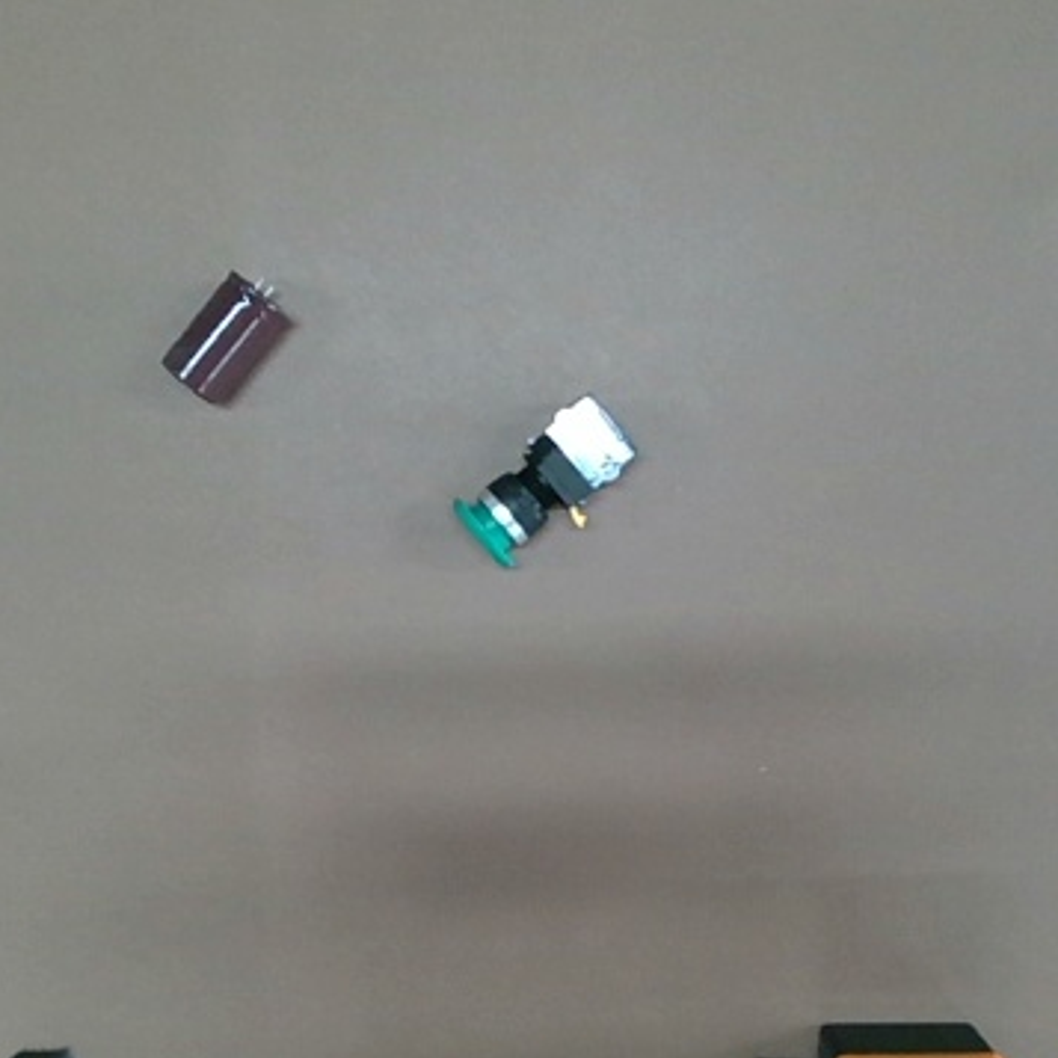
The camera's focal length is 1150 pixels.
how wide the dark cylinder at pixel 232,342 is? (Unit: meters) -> About 0.033 m.
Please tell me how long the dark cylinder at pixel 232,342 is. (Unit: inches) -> About 2.1 in.
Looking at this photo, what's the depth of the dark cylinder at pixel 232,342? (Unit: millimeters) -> About 492 mm.
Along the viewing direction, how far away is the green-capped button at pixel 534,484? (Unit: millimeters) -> About 497 mm.
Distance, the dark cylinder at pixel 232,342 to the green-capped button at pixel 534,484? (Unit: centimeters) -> About 14.4 cm.
